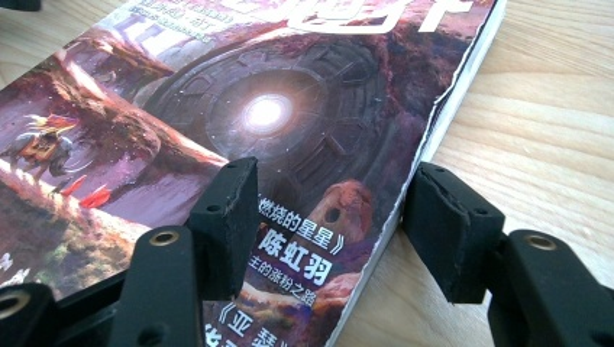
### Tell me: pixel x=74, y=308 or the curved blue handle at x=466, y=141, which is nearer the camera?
Not in frame.

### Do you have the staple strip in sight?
Nope.

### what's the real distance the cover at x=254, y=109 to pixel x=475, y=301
Approximately 0.09 m.

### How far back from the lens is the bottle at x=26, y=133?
Not found.

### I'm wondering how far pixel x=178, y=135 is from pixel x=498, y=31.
Approximately 0.16 m.

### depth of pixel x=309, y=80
Approximately 0.12 m.

